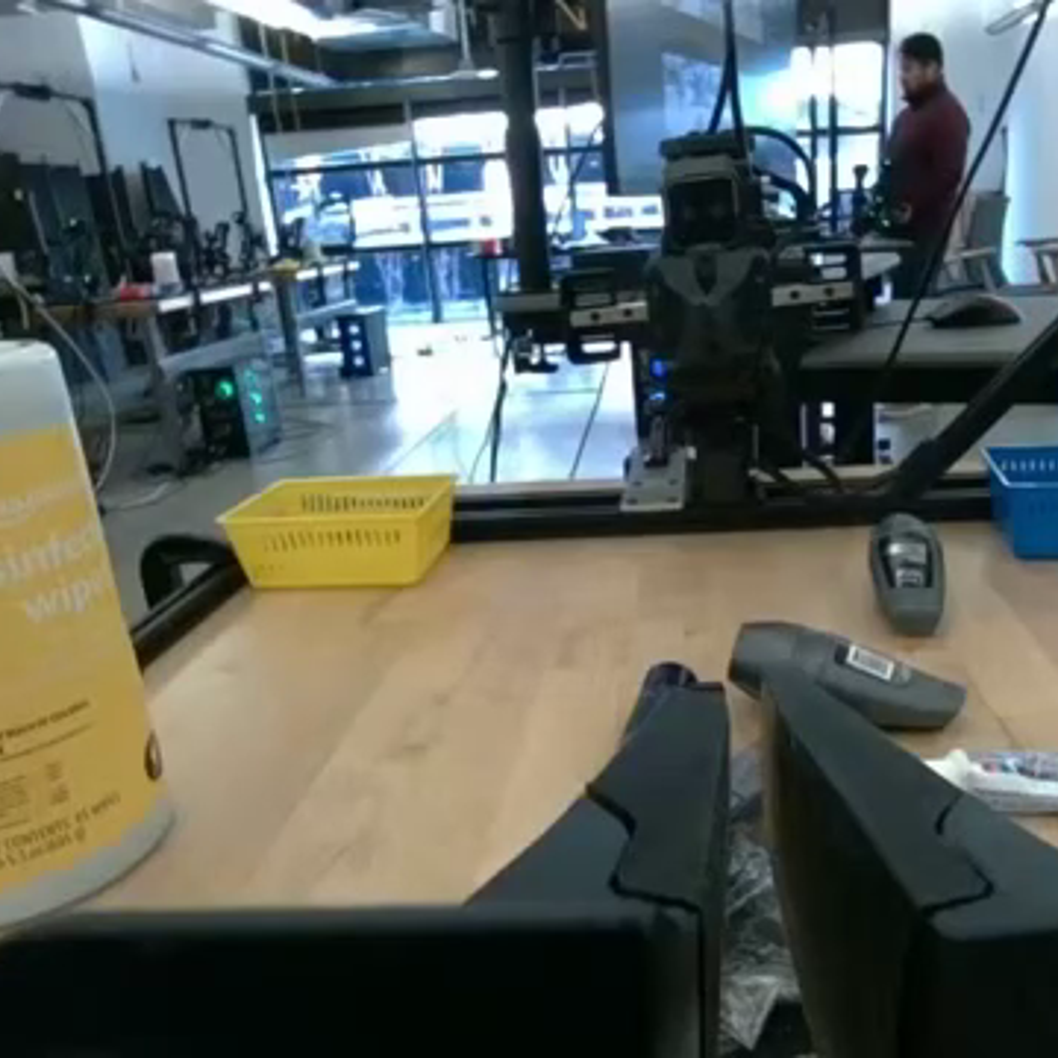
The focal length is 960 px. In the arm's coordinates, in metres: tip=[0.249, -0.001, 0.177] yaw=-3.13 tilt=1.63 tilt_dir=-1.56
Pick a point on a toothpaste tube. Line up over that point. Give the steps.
Toothpaste tube: pixel (1027, 780)
Where the gripper would land: below the picture
Error right in the picture: about 0.133 m
Error up in the picture: about 0.248 m
Picture right, in the arm's axes = (cos(yaw), sin(yaw)) = (cos(-3.13), sin(-3.13)) = (-1.000, -0.012)
Picture up, in the arm's axes = (-sin(yaw), cos(yaw)) = (0.012, -1.000)
Move = error right * picture right + error up * picture up = 0.133 * (-1.000, -0.012) + 0.248 * (0.012, -1.000) = (-0.130, -0.250) m
Target = tip + move = (0.249, -0.001) + (-0.130, -0.250) = (0.119, -0.251) m
Length of the move = sqrt((-0.130)^2 + (-0.250)^2) = 0.282 m
Lined up before the move (within 0.02 m)? 0.282 >= 0.02, so no
